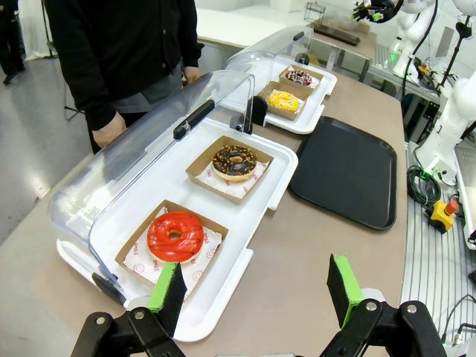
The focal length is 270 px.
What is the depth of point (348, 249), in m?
0.47
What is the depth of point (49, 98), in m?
2.18
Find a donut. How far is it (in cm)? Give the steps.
Location: (175, 232)
Opposite edges: (147, 236), (203, 236)
Size in the image = 203 − 147 = 56 px
Real size ≈ 9.1 cm
Depth = focal length × real size / size in the image = 270 × 9.1 / 56 = 43.9 cm
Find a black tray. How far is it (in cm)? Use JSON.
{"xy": [346, 171], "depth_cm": 62.3}
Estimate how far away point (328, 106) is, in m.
0.82
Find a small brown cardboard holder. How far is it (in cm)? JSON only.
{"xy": [198, 165], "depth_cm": 54.7}
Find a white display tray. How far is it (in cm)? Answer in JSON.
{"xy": [164, 181], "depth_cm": 53.3}
